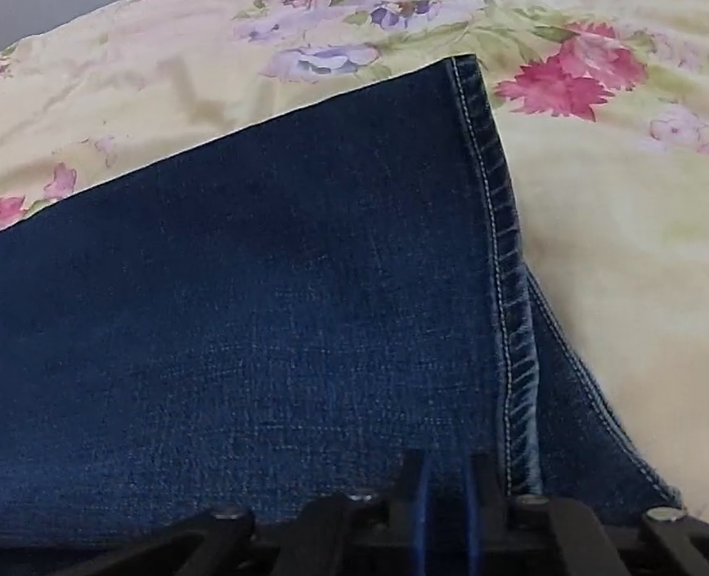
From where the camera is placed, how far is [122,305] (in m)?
0.217

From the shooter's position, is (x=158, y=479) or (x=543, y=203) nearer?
(x=158, y=479)

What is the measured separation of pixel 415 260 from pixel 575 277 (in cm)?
7.5

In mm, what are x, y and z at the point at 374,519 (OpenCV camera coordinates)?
(3, 37, 95)

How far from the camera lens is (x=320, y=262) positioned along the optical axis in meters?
0.196

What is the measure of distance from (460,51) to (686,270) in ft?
0.748

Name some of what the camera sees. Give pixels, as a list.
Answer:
- stitched hem (503,233)

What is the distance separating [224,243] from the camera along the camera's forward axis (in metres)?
0.215

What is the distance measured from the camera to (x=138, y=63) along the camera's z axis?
1.736 feet

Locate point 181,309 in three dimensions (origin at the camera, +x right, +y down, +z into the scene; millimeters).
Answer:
(-59, 7, 204)

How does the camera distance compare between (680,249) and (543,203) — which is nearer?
(680,249)

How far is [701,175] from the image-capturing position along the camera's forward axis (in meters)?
0.252

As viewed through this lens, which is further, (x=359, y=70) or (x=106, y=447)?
(x=359, y=70)

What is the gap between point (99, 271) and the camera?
0.758 feet

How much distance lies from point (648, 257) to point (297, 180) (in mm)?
137

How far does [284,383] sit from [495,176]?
102mm

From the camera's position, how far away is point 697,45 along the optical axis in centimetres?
33.3

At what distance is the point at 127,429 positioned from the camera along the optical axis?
176mm
